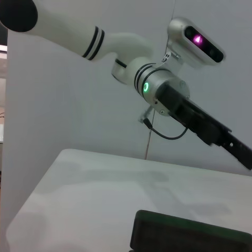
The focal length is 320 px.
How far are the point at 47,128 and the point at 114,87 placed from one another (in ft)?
0.691

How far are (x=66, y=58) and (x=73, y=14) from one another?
0.343 feet

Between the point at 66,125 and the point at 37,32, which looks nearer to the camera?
the point at 37,32

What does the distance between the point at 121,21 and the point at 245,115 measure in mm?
399

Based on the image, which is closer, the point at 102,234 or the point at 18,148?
the point at 102,234

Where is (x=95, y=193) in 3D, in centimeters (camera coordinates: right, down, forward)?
(-6.1, 13.5, 63.8)

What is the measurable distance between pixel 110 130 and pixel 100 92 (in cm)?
10.4

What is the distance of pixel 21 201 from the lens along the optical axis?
0.922 meters

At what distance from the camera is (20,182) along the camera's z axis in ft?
2.965

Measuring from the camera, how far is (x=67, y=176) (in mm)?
686

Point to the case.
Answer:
(193, 237)

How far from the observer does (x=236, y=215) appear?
63.8 cm

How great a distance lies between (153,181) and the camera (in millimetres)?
735

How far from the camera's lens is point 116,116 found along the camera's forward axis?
2.748 ft

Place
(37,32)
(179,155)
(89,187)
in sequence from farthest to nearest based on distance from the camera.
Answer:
1. (179,155)
2. (89,187)
3. (37,32)

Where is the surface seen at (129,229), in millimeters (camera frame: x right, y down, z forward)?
(6, 175, 537)

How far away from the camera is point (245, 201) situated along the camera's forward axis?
702 mm

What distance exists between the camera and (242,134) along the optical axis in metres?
0.844
